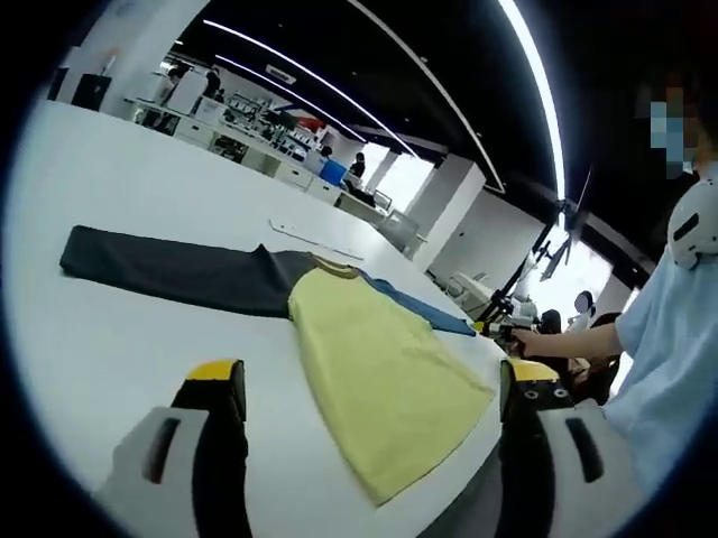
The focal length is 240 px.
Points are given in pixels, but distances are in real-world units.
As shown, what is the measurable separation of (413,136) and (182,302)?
5701mm

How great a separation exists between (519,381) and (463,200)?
16.025ft

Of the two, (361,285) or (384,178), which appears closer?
(361,285)

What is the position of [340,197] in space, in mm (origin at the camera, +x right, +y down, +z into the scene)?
(-373, -804, 2858)

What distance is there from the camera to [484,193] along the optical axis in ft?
16.425

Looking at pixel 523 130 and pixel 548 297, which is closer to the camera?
pixel 523 130

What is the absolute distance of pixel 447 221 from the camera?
4.481 m

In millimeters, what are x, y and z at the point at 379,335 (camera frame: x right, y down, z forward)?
(15, 117, 364)

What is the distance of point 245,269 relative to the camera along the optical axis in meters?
0.302

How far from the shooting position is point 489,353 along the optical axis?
60.6 cm

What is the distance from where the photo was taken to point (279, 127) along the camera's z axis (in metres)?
4.771

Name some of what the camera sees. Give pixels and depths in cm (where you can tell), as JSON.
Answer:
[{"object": "thin pale strip", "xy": [314, 238], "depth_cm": 60.3}, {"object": "person", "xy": [662, 336]}, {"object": "dark grey sleeve", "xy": [168, 267], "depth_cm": 20.0}, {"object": "shirt", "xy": [381, 370], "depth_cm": 28.7}, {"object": "blue sleeve", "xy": [422, 314]}, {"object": "white desk", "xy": [101, 336]}]

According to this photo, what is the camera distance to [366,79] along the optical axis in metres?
3.340

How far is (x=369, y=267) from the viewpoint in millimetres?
671

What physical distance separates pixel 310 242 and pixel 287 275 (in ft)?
0.692

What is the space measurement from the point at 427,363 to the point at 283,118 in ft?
20.002

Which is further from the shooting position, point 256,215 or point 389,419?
point 256,215

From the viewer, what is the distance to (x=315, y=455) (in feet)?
0.454
